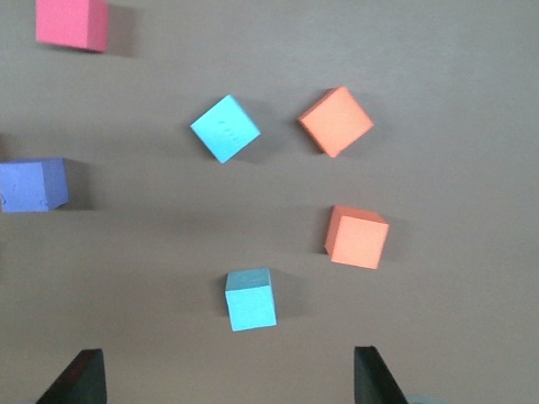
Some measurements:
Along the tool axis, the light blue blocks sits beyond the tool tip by 37.7 centimeters.
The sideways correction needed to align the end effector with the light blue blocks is 0.5 centimeters to the right.
